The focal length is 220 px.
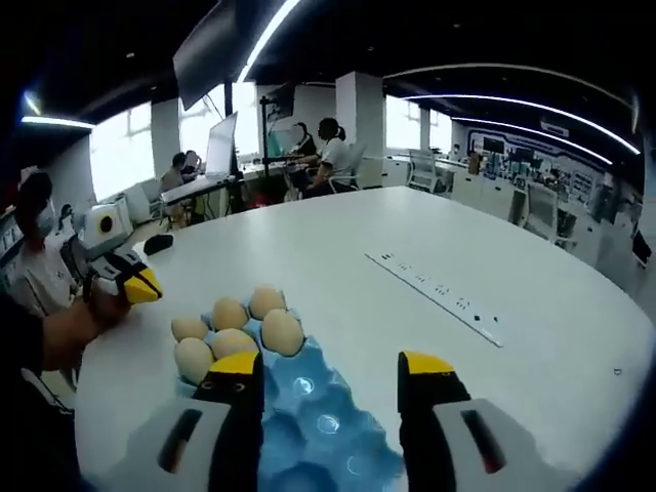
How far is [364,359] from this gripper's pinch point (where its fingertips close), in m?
0.098

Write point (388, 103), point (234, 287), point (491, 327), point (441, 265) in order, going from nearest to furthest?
point (491, 327), point (234, 287), point (441, 265), point (388, 103)

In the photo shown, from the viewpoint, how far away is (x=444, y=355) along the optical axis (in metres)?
0.197

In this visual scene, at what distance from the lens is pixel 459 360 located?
0.187 metres

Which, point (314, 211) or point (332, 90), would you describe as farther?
point (332, 90)

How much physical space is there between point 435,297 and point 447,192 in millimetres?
2723

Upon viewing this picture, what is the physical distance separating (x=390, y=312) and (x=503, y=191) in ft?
7.635

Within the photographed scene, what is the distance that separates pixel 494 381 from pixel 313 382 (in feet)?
0.629

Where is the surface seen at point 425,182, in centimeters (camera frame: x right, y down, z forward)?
(124.4, -94.2, 255.1)

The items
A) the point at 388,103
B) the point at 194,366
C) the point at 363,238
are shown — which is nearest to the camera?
the point at 194,366

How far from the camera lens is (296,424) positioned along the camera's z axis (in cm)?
11.8

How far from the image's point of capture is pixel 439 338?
219 mm

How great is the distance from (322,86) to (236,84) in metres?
1.896

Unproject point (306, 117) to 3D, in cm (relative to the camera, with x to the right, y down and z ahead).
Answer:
(-52.8, -293.8, 394.2)

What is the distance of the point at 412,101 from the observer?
178.20 inches

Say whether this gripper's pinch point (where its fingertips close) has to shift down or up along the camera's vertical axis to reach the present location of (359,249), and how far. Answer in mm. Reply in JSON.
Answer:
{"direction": "up", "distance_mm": 65}

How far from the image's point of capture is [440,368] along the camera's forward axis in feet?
0.270

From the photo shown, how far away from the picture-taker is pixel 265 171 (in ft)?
5.977

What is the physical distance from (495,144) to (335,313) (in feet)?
19.136

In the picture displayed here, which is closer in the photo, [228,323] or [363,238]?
[228,323]

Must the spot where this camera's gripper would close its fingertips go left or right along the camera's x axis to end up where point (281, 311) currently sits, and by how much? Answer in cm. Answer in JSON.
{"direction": "left", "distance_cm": 6.0}

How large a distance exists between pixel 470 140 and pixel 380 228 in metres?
7.010

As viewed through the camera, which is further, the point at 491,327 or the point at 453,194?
the point at 453,194

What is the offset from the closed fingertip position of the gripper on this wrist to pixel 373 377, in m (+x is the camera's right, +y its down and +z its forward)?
(0.030, 0.066, 0.057)

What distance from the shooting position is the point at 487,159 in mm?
3886

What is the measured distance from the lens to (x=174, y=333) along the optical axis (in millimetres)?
170

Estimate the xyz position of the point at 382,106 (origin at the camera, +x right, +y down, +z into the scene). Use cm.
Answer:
(105.6, -305.9, 360.1)
